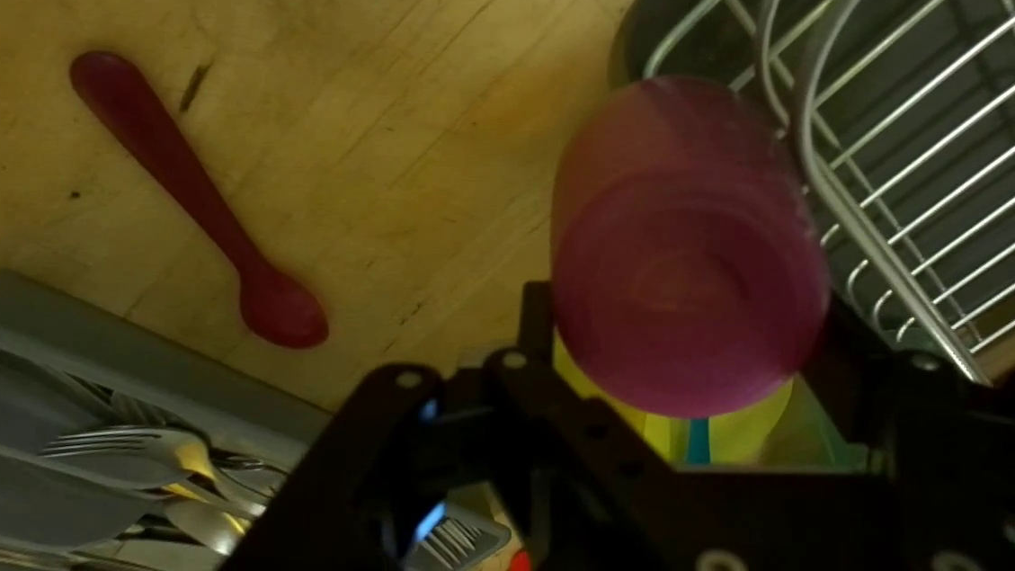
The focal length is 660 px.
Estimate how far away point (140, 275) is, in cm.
28.1
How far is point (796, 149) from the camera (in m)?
0.161
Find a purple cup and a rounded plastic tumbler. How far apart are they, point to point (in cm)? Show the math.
Purple cup: at (686, 237), depth ~ 13.7 cm
Rounded plastic tumbler: at (686, 273), depth ~ 14.0 cm
Offset in the image plane ~ 0.8 cm
Depth offset = 14.0 - 13.7 = 0.3 cm
Straight-line distance = sqrt(offset in the image plane**2 + depth offset**2) = sqrt(0.8**2 + 0.3**2) = 0.9 cm
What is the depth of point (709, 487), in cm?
9.1
